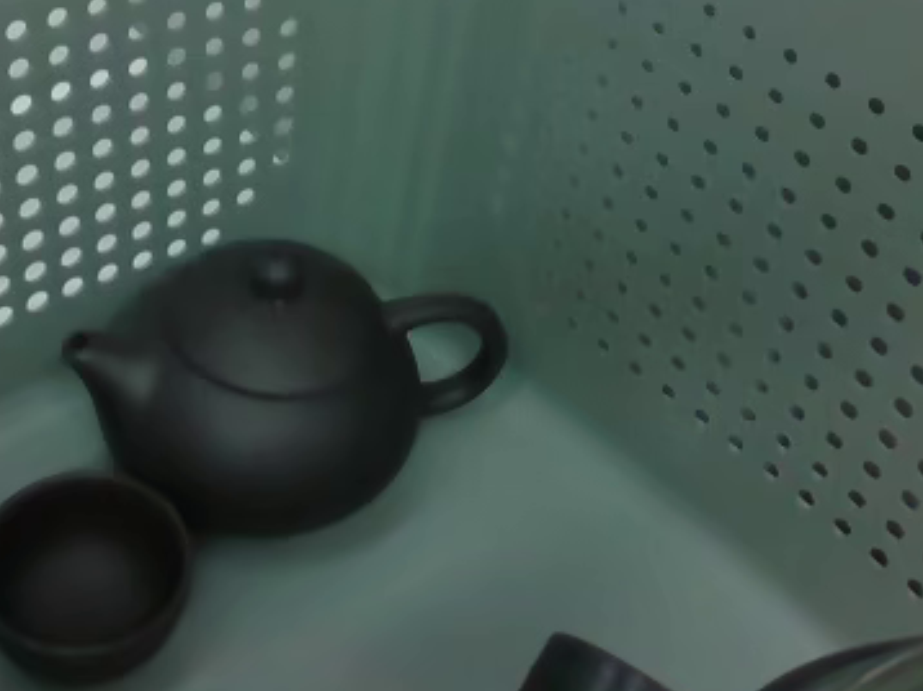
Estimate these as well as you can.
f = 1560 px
For a two-finger grasp, how wide is the dark teapot at pixel <256, 390>?
=> 78 millimetres
